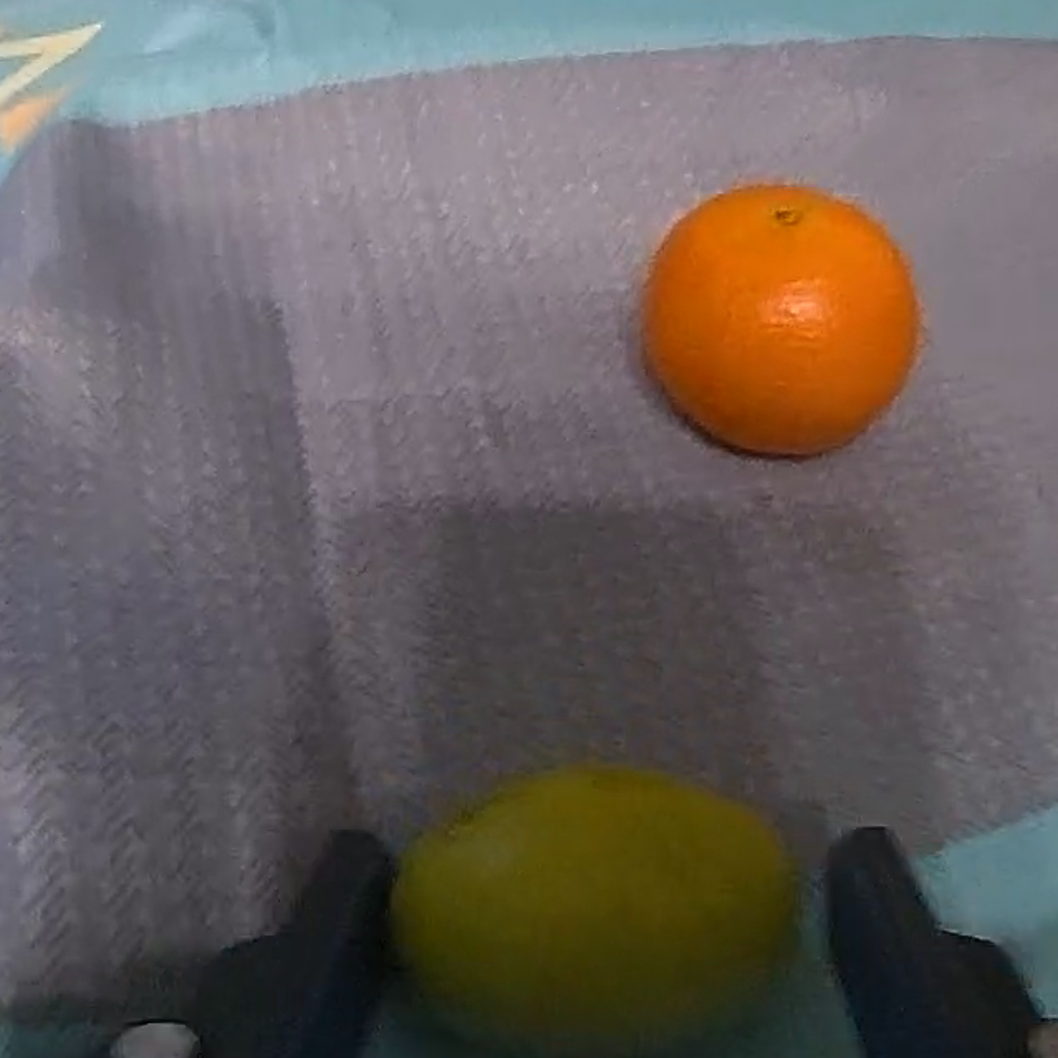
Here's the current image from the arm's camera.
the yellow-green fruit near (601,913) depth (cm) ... 9.8
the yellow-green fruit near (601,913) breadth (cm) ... 4.4
